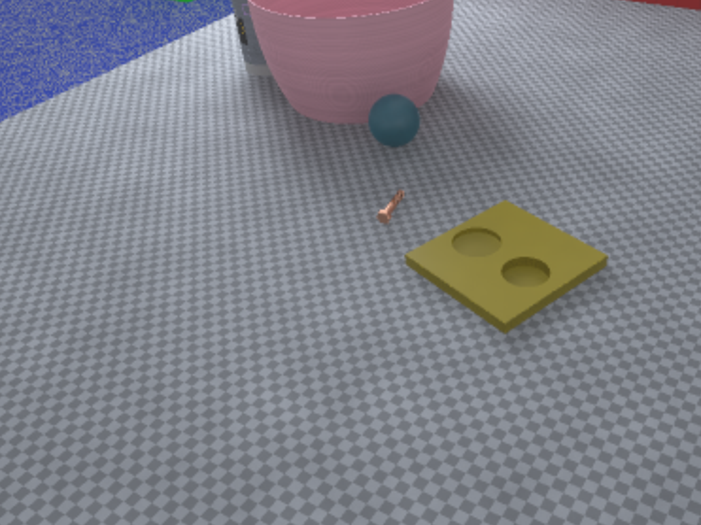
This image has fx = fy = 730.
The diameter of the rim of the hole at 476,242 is 4.4 cm.
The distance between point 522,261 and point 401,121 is 23.2 cm.
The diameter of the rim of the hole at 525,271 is 4.1 cm.
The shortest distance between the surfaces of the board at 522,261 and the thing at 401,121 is 14.8 cm.
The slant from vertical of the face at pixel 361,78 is 12 deg.
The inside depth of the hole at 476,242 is 0.5 cm.
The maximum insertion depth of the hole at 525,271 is 1.0 cm.
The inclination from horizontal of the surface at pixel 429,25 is 86 deg.
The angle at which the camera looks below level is 37 deg.
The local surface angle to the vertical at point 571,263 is 89 deg.
